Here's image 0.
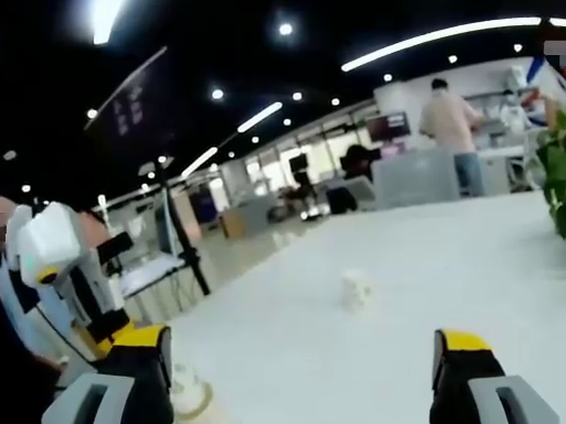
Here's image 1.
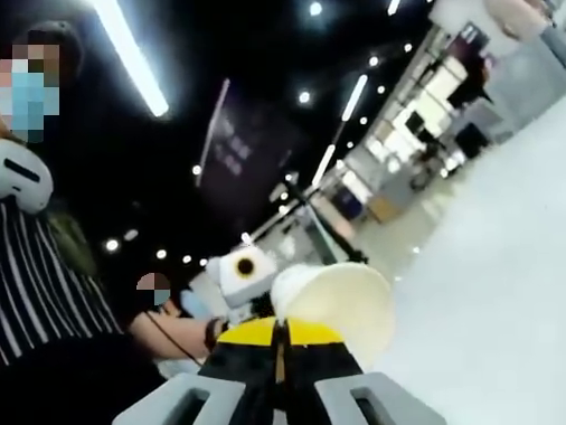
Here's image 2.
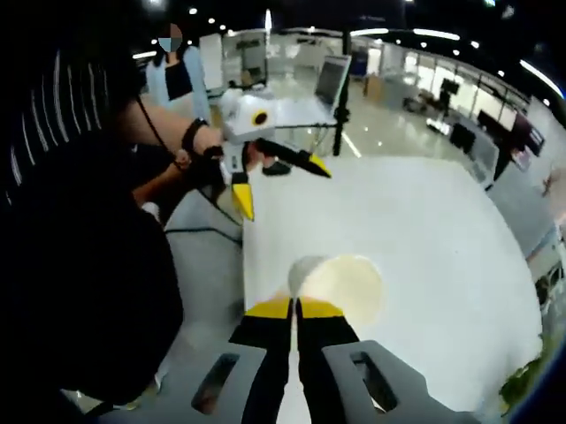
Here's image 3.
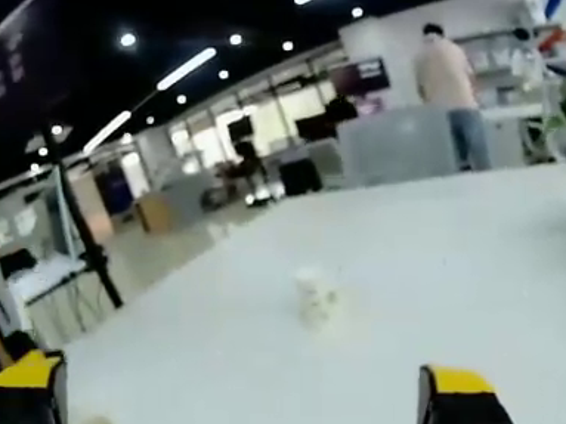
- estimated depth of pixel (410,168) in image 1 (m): 4.66
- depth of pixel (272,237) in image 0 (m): 4.85
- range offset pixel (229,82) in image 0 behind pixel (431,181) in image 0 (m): 2.25
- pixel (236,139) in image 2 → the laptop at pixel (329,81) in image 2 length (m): 0.53
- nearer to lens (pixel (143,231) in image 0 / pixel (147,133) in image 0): pixel (147,133) in image 0
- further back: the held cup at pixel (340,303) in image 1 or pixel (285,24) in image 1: pixel (285,24) in image 1
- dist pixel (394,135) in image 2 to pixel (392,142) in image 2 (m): 0.36
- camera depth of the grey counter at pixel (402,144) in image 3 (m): 1.07
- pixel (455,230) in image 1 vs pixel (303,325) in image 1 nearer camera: pixel (303,325) in image 1
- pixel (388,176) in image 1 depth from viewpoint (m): 5.00
